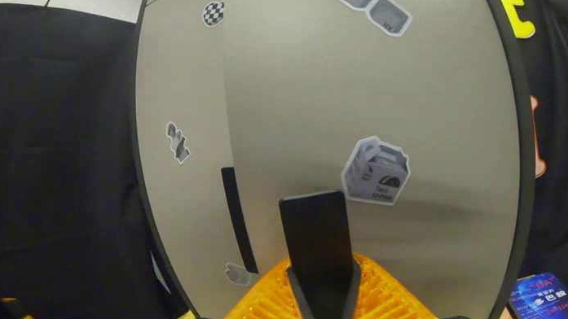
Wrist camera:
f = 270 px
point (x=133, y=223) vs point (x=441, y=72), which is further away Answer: point (x=133, y=223)
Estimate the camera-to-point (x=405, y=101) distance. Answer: around 0.194 metres
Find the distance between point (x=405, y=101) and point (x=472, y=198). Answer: around 0.123 metres
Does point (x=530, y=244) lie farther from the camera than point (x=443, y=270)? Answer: yes
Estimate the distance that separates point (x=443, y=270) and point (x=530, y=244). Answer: around 0.813 metres
